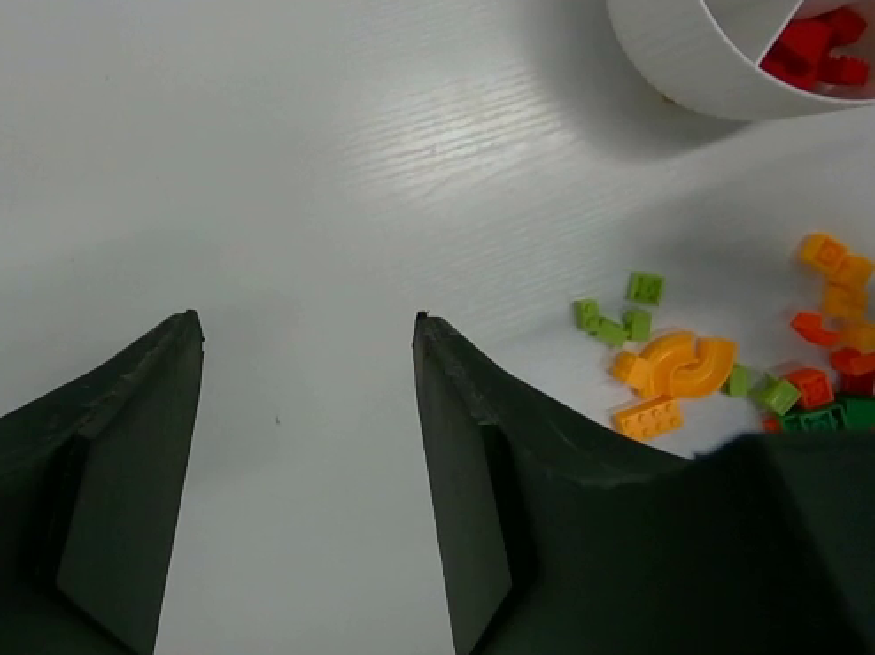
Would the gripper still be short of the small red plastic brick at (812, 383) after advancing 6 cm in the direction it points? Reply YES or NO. YES
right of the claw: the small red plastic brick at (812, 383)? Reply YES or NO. YES
